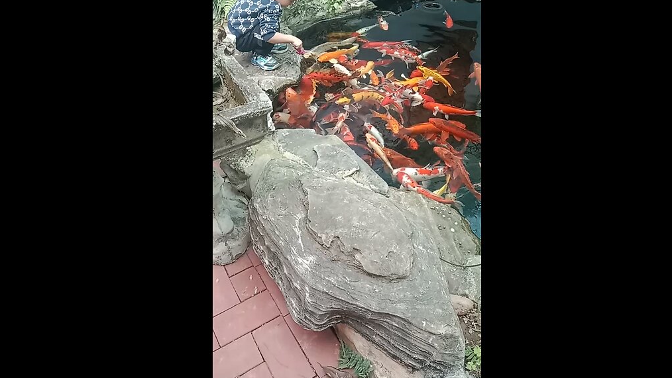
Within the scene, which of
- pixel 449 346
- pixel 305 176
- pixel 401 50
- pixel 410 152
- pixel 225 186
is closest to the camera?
pixel 449 346

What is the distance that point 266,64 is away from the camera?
357 centimetres

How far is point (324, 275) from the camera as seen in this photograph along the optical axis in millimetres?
1878

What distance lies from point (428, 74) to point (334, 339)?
234cm

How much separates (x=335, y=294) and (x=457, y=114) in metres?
2.04

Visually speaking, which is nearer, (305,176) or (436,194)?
(305,176)

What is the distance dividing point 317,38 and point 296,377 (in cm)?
308

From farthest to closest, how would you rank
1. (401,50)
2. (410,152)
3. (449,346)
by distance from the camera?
(401,50), (410,152), (449,346)

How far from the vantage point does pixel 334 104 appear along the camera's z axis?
11.4 feet

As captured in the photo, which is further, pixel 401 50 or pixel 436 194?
pixel 401 50

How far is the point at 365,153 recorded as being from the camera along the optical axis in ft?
10.3

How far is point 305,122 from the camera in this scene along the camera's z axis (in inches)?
131

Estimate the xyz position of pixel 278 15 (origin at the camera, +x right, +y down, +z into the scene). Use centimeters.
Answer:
(-39, -116, 313)

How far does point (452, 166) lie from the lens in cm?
302

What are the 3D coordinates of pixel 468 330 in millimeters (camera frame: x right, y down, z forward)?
(642, 682, 2259)

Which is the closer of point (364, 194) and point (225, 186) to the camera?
point (364, 194)

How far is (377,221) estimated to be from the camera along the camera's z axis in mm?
1930

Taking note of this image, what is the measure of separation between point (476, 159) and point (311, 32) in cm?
207

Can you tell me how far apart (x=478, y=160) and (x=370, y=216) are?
1.42m

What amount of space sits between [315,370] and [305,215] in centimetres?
68

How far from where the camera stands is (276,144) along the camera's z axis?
8.87 ft

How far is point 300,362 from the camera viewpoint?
6.76ft

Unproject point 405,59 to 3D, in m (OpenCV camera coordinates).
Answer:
(0.57, -1.06, 3.85)
